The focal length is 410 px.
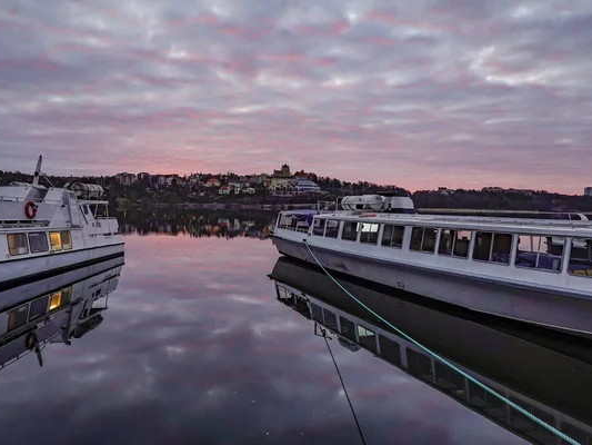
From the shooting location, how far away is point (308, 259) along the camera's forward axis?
3439 cm

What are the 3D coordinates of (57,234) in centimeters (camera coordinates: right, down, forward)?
(-1714, 85, 2882)

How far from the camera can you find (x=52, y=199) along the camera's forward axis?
104ft

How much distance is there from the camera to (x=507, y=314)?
1828 centimetres

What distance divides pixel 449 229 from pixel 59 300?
70.7ft

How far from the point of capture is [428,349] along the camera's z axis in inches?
593

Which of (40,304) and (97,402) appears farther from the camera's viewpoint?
(40,304)

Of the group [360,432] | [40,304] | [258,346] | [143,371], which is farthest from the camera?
[40,304]

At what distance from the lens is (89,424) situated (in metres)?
9.87

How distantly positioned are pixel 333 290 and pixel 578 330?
13.1 m

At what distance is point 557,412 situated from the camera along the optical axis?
11337 millimetres

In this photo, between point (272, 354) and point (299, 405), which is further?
point (272, 354)

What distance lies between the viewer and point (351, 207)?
39.6 m

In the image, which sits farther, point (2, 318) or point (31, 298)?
point (31, 298)

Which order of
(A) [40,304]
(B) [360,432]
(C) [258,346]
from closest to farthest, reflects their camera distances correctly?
(B) [360,432] → (C) [258,346] → (A) [40,304]

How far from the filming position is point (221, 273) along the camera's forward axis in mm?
32918

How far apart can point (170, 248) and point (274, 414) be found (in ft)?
134

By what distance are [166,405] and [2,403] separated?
179 inches

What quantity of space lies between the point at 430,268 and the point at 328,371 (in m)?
10.2

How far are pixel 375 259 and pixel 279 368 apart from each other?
511 inches

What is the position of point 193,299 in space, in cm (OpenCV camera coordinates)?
(-595, 450, 2359)

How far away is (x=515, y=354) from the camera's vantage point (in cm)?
1531

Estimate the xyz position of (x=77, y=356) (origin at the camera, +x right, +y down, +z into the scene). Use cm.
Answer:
(-788, 482, 1448)
